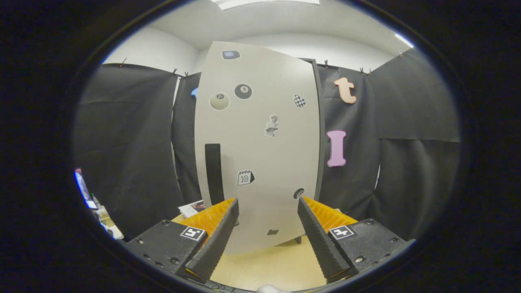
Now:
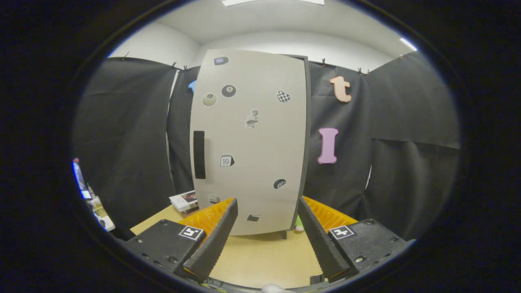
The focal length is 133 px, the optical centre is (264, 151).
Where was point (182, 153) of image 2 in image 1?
[189, 161]
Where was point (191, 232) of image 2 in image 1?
on the gripper
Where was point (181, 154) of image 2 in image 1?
[188, 162]
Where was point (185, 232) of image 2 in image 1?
on the gripper
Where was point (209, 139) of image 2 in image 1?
moved
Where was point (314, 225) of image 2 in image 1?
on the gripper
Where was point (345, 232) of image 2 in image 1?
on the gripper
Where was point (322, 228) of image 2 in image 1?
on the gripper
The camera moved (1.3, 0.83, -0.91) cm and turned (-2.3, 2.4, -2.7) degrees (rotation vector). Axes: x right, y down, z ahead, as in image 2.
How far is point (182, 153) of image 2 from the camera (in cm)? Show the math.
Same point in image 1: (189, 161)
Lens distortion: too large to triangulate
Estimated depth ≈ 69.9 cm
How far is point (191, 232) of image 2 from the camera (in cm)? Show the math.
Same point in image 1: it moves with the camera, so can't triangulate
Estimated depth ≈ 5.8 cm
